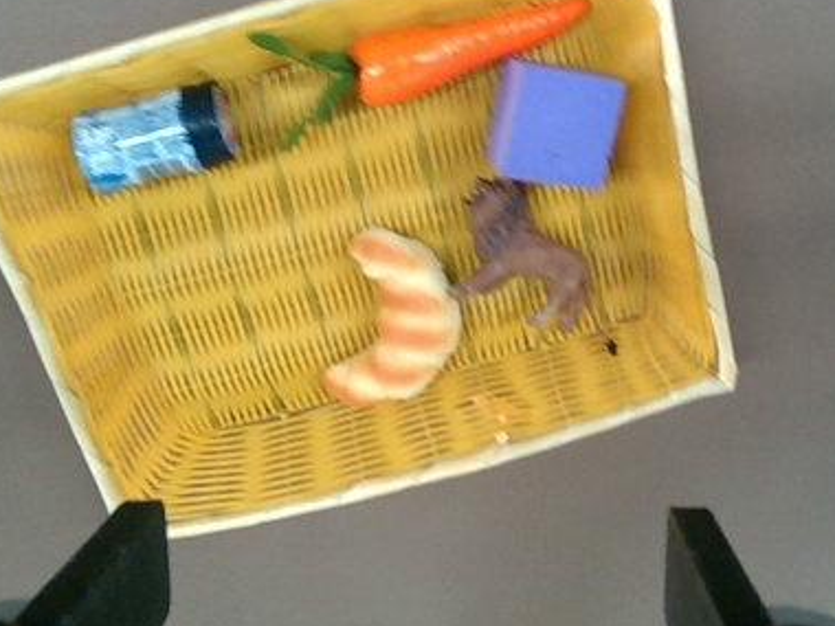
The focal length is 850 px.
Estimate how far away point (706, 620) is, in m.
0.121
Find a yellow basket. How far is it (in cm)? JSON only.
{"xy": [192, 302], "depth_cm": 52.2}
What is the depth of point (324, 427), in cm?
53.0
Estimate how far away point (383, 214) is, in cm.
52.1
